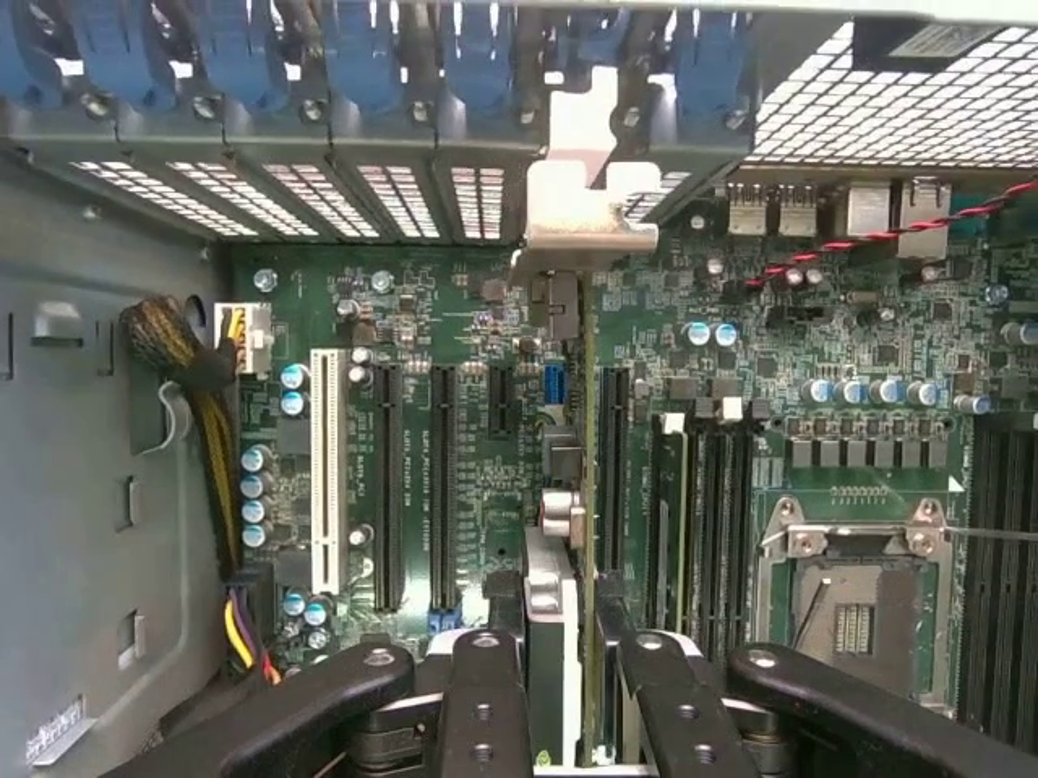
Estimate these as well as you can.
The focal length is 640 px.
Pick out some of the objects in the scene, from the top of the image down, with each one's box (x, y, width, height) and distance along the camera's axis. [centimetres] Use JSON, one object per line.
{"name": "blue plastic clip", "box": [68, 0, 109, 112], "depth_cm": 10.6}
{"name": "blue plastic clip", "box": [195, 0, 94, 113], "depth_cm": 10.5}
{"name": "blue plastic clip", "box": [321, 0, 83, 113], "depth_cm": 10.8}
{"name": "blue plastic clip", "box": [441, 3, 73, 112], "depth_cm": 10.7}
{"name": "blue plastic clip", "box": [577, 8, 54, 58], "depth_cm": 11.2}
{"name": "blue plastic clip", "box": [671, 11, 75, 111], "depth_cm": 10.9}
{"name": "green computer motherboard", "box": [232, 225, 806, 488], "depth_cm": 23.9}
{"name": "black power cable bundle", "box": [120, 297, 125, 283], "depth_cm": 16.1}
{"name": "blue plastic clip", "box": [427, 608, 37, 27], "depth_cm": 23.0}

